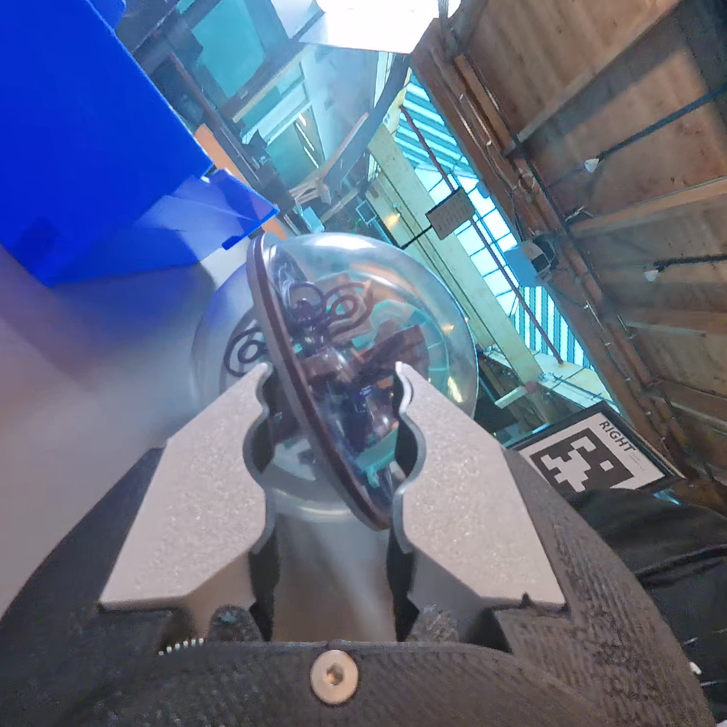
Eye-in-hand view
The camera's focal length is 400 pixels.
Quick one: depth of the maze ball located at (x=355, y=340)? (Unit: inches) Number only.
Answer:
6
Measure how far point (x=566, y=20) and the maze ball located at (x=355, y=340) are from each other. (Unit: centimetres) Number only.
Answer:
476
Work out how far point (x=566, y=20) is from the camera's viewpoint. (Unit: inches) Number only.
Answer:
146
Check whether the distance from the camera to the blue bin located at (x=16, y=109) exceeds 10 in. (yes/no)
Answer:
no
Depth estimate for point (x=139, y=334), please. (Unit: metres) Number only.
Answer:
0.24
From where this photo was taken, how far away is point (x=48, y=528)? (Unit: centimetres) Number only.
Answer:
11
